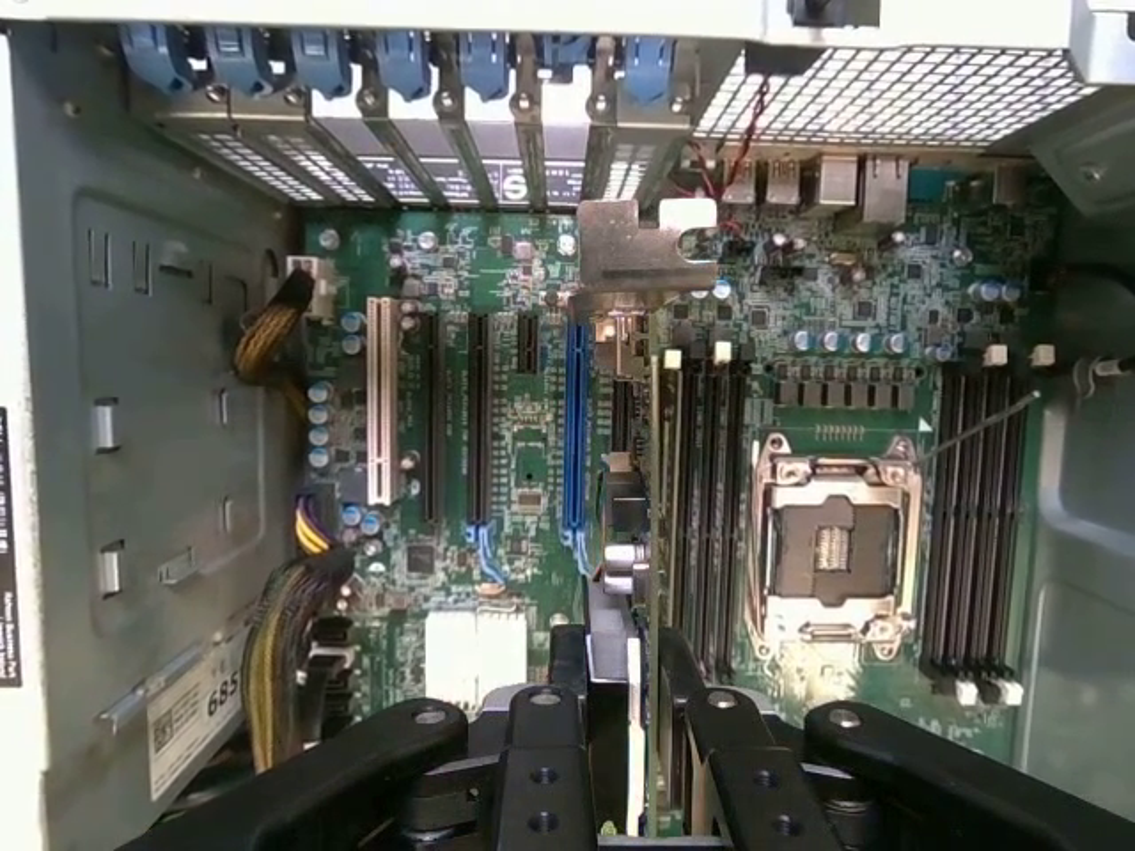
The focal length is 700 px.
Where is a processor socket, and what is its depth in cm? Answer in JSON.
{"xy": [837, 522], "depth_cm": 30.6}
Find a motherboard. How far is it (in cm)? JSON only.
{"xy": [470, 424], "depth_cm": 30.0}
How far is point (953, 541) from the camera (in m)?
0.309
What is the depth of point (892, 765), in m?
0.094
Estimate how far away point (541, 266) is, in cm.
29.4
